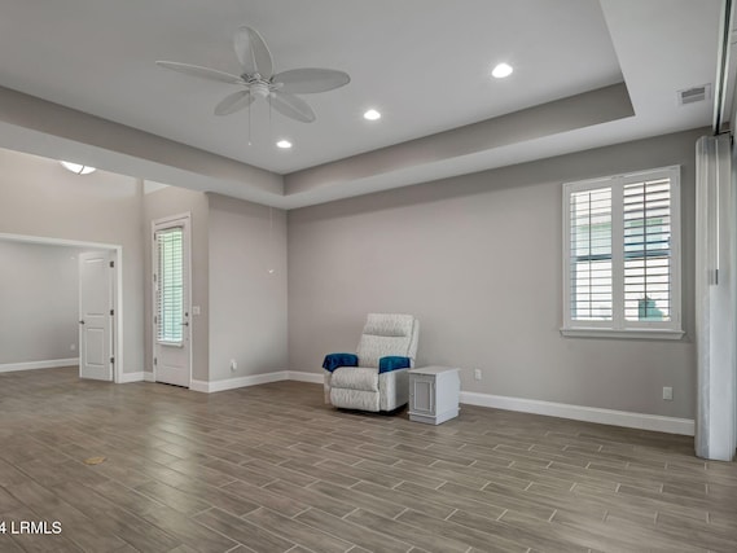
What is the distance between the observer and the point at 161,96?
13.2 ft

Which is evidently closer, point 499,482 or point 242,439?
point 499,482

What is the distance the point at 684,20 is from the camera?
2.55 meters

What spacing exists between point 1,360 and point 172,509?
801 cm

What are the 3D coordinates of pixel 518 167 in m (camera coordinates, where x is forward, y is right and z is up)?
(5.13, 1.73, 1.25)

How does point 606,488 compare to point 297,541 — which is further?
point 606,488

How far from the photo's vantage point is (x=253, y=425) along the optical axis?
4637 mm

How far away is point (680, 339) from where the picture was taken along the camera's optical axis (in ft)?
13.6

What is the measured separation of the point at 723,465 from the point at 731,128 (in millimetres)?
2636

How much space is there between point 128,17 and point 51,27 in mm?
583

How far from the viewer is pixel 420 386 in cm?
472

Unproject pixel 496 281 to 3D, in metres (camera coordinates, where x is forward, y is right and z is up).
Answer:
(5.25, 1.51, -0.06)

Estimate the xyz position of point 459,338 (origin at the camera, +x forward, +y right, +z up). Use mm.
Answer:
(5520, 1121, -769)

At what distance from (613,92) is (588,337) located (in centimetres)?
236

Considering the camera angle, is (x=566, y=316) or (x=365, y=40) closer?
(x=365, y=40)

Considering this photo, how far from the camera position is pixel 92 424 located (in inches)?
186

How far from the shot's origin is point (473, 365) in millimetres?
5390

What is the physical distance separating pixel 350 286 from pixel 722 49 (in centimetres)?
496

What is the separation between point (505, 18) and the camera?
2.95 metres

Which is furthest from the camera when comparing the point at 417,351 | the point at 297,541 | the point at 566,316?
the point at 417,351

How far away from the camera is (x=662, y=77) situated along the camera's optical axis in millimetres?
3176

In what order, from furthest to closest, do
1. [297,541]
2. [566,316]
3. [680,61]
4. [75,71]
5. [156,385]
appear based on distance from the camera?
[156,385] → [566,316] → [75,71] → [680,61] → [297,541]

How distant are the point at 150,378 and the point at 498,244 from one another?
5.81 meters
